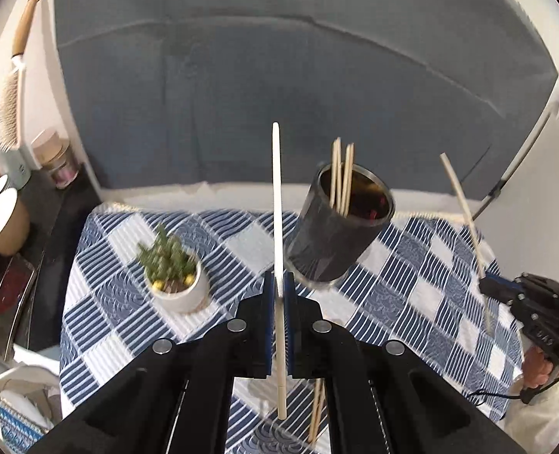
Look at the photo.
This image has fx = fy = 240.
Q1. In the actual world, the spot at pixel [406, 251] is how far from the spot at pixel [352, 55] in cm? Reply in plain English.
A1. Between the spot at pixel [406, 251] and the spot at pixel [352, 55], the distance is 37.9 cm.

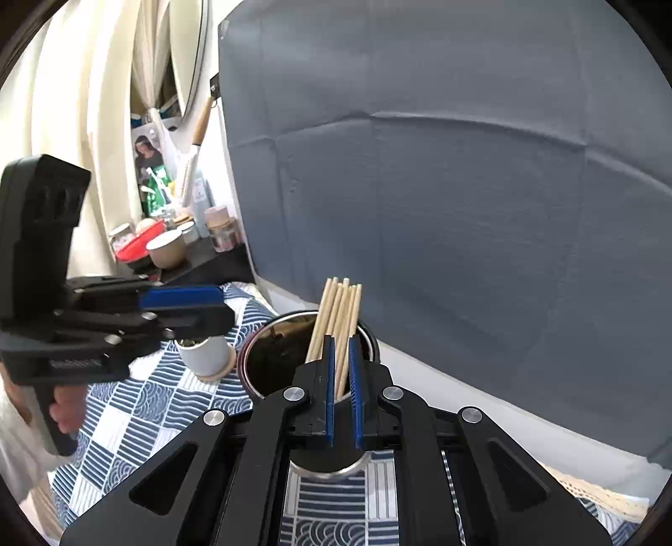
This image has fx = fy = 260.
Q2. In the actual world, the spot at pixel [516, 173] is how far from the spot at pixel [305, 99] in cm? Reply in plain English.
A2. Between the spot at pixel [516, 173] and the spot at pixel [305, 99], the distance is 26.1 cm.

